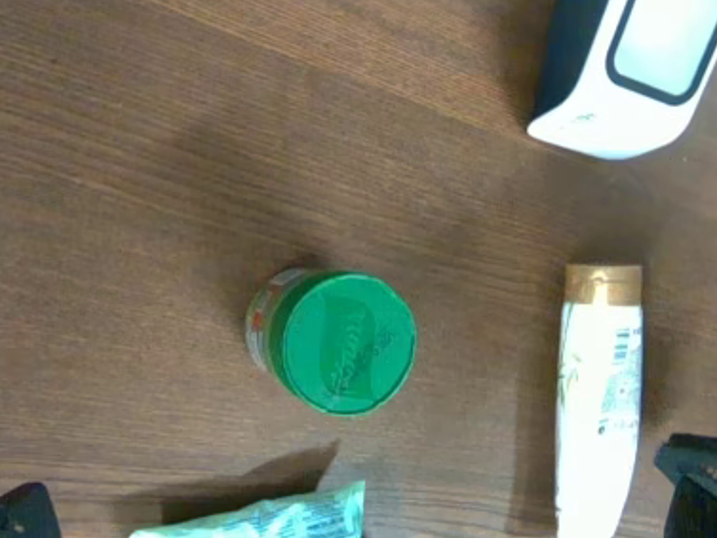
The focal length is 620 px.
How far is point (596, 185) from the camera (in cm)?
43.4
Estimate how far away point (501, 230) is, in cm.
40.6
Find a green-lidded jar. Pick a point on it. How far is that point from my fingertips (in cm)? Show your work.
Where the fingertips would meet: at (361, 514), depth ≈ 9.5 cm
Green-lidded jar: at (329, 316), depth ≈ 27.6 cm
Ahead = object depth - fingertip depth = 27.6 - 9.5 = 18.1 cm
Right of the fingertips ≈ -1.6 cm
Down from the fingertips ≈ -2.5 cm
Straight-line distance = √(ahead² + right² + down²) = √(18.1² + (-1.6)² + (-2.5)²) = 18.3 cm
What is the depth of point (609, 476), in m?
0.41
